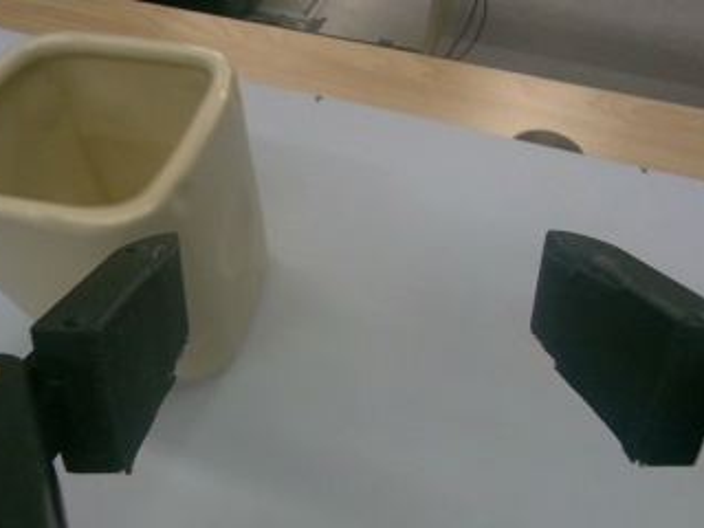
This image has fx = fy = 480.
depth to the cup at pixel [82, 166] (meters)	0.189
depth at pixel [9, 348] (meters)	0.206
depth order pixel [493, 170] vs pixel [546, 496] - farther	pixel [493, 170]
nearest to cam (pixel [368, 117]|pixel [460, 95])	pixel [368, 117]
